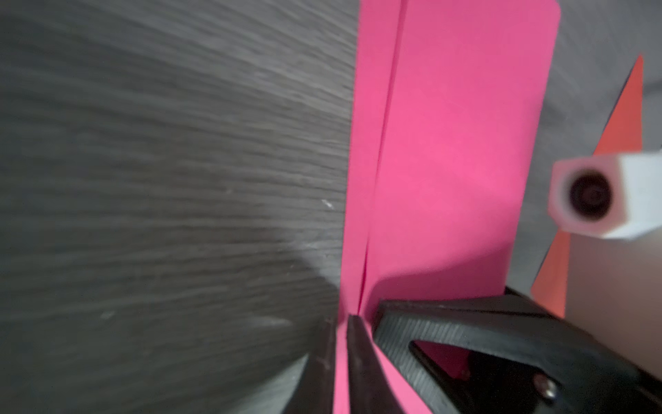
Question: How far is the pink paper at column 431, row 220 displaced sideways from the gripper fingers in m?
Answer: right: 0.042 m

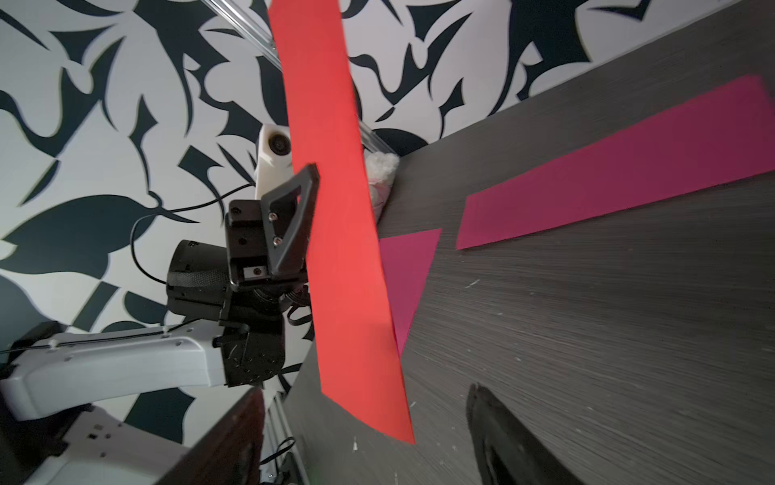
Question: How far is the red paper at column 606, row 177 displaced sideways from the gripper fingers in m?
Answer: right: 0.254 m

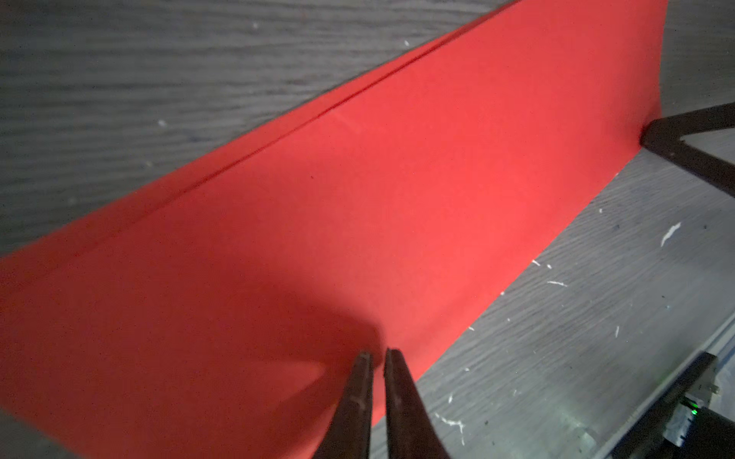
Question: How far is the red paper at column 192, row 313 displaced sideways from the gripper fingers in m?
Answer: left: 0.048 m

